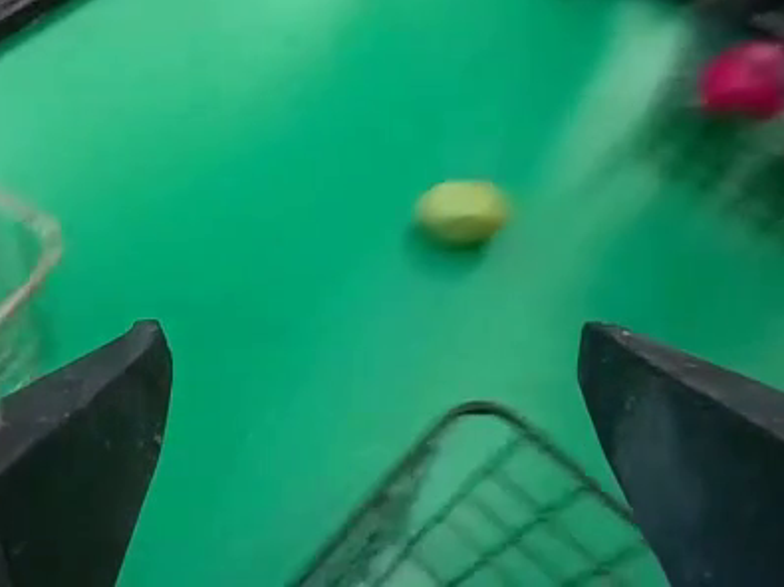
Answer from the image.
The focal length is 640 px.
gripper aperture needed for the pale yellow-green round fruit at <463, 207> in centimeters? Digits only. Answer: 4.3
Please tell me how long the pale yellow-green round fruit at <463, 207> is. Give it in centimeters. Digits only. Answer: 6.1
